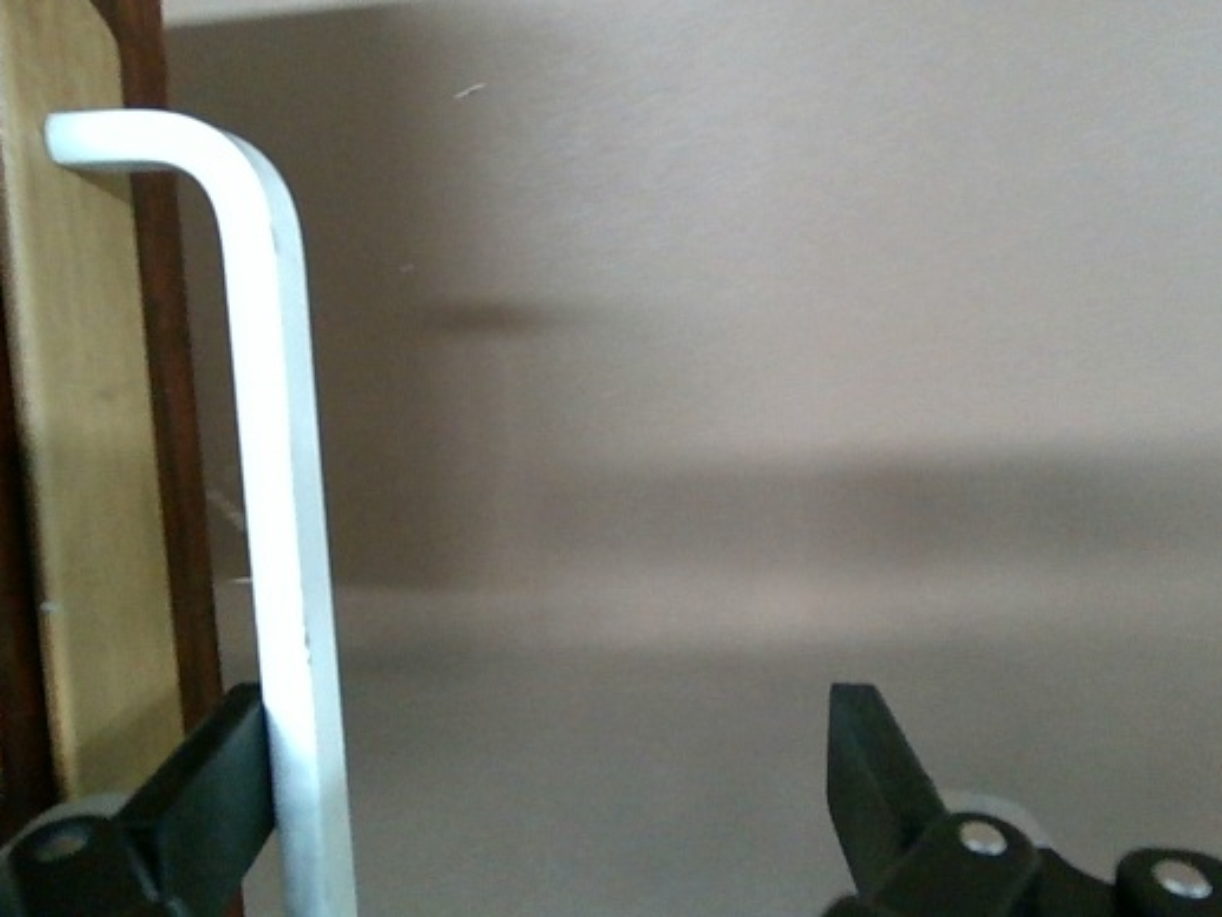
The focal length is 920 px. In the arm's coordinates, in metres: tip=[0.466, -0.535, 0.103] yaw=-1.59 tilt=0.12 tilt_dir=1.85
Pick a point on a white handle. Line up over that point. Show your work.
White handle: at (242, 183)
Where the gripper would land: (628, 521)
Error right in the image ≈ -0.039 m
Error up in the image ≈ 0.092 m
Image right, in the arm's axes = (cos(yaw), sin(yaw)) = (cos(-1.59), sin(-1.59)) = (-0.019, -1.000)
Image up, in the arm's axes = (-sin(yaw), cos(yaw)) = (1.000, -0.019)
Move = error right * image right + error up * image up = -0.039 * (-0.019, -1.000) + 0.092 * (1.000, -0.019) = (0.093, 0.037) m
Goal = tip + move = (0.466, -0.535) + (0.093, 0.037) = (0.559, -0.498) m
Length of the move = sqrt(0.093^2 + 0.037^2) = 0.100 m
Lined up before moving (within 0.02 m)? 0.100 >= 0.02, so no
